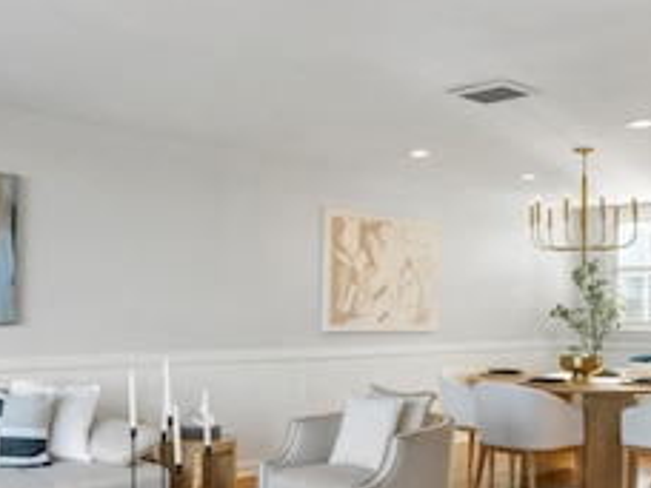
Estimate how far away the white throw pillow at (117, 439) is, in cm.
457.8
